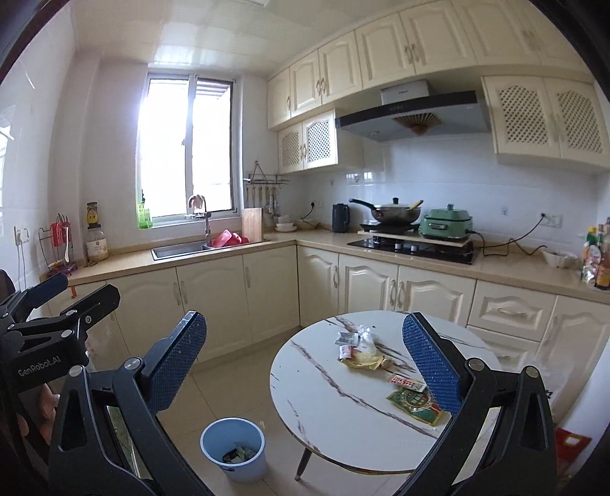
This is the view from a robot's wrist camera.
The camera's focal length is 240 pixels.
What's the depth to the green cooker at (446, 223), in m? 0.925
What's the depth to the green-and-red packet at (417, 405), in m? 0.321
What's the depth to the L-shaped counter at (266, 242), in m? 1.514
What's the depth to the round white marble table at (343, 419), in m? 0.322
